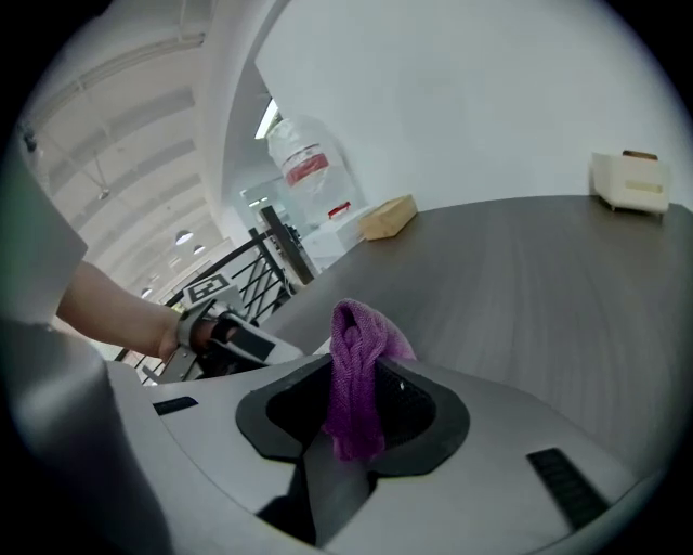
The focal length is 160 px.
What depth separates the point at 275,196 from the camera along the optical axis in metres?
3.653

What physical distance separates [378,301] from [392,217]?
32.0 cm

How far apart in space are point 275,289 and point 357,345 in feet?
8.241

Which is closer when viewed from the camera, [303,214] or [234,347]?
[234,347]

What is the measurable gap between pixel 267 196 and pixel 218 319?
438.9 cm

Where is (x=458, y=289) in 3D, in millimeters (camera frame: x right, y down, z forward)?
(150, 20, 207)

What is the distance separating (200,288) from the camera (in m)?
0.160

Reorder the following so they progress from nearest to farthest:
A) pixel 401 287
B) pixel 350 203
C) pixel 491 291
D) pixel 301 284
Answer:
pixel 491 291, pixel 401 287, pixel 350 203, pixel 301 284

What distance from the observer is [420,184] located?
54.5cm

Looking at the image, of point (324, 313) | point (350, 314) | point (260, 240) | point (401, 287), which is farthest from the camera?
point (260, 240)

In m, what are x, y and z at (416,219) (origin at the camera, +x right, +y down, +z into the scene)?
(0.229, -0.202, 0.547)

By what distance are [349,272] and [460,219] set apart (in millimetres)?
346

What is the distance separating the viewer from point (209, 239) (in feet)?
13.048

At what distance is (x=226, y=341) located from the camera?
12.7cm

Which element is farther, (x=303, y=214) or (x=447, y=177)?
(x=303, y=214)

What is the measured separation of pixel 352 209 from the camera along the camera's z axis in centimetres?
66.7

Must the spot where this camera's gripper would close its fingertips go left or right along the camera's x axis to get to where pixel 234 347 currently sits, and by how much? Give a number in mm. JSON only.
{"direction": "left", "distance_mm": 100}

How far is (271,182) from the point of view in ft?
11.471

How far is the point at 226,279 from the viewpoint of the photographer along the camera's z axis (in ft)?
0.602

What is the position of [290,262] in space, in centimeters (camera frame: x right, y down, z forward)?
(-80.5, -16.5, 202.7)

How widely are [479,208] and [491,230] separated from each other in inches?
7.01

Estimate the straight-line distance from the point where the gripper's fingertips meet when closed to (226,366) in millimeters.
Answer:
127

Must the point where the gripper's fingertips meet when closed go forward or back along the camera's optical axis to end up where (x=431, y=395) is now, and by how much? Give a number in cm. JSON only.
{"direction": "back", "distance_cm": 5.1}

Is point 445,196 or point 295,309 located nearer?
point 295,309

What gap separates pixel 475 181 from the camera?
415mm

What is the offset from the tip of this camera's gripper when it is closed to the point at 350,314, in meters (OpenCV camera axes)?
(0.005, -0.026, 0.005)

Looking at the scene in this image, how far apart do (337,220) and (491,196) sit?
57.0 centimetres
